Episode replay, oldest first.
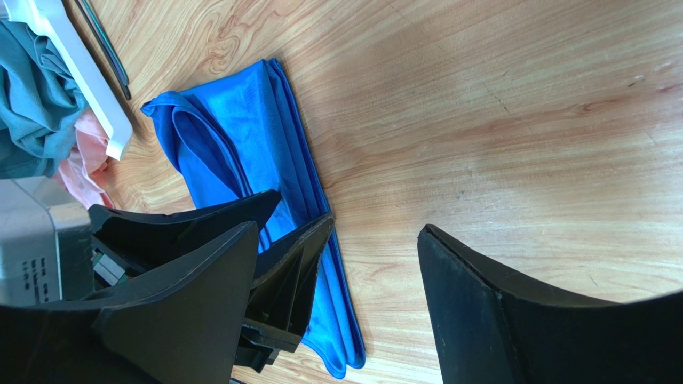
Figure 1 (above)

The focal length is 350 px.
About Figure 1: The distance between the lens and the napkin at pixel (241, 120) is 251 millimetres.
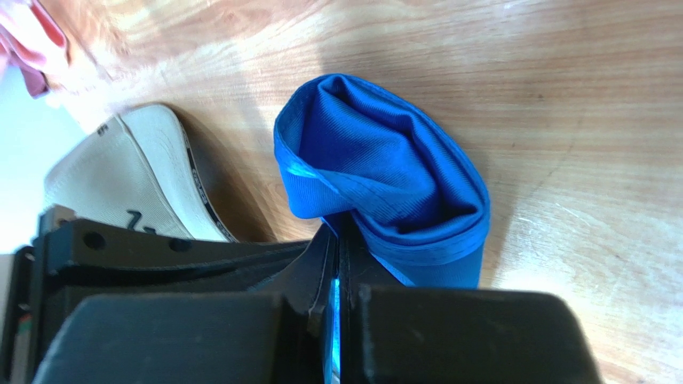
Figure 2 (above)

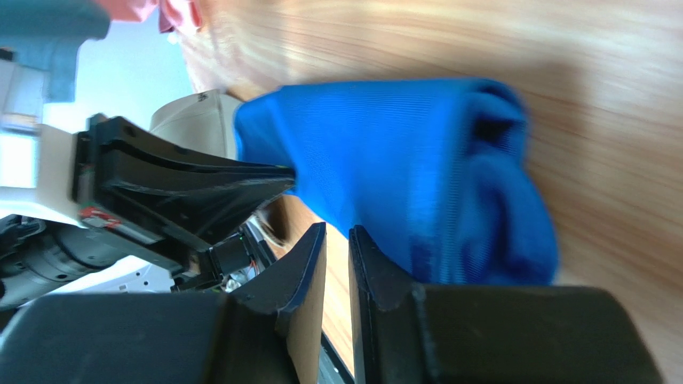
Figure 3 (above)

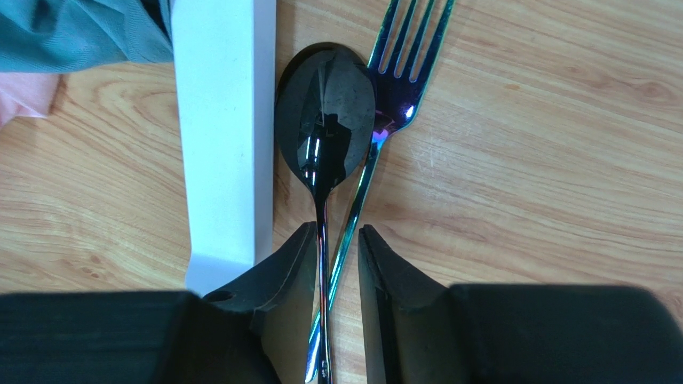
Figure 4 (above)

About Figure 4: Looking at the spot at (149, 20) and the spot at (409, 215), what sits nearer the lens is the spot at (149, 20).
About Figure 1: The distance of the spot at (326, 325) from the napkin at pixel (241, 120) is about 173 millimetres.
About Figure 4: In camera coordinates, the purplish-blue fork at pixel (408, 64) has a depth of 129 millimetres.
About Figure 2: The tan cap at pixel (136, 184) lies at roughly 280 millimetres from the camera.
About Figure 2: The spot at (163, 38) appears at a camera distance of 187 millimetres.
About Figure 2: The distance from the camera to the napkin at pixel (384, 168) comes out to 112 millimetres.
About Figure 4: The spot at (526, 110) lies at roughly 132 millimetres from the camera.
